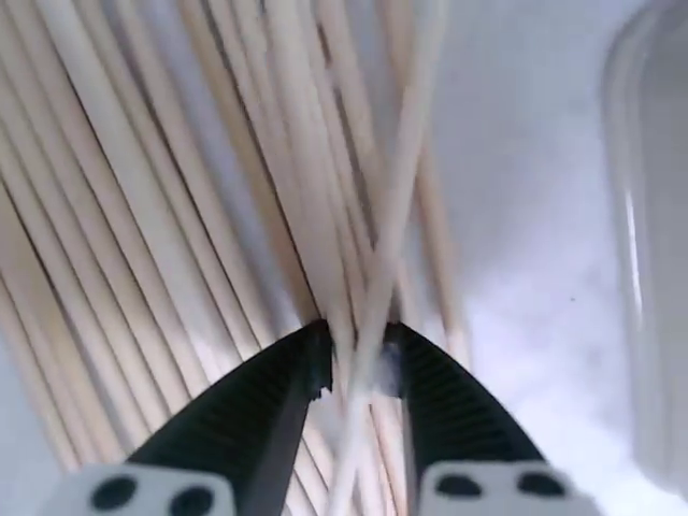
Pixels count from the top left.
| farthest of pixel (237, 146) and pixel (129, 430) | pixel (129, 430) |
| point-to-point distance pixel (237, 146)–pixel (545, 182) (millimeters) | 81 |
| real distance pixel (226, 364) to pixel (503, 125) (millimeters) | 99 |
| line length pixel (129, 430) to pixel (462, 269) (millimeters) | 108 |
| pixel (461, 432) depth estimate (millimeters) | 88 |
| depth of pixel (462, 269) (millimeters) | 138 |
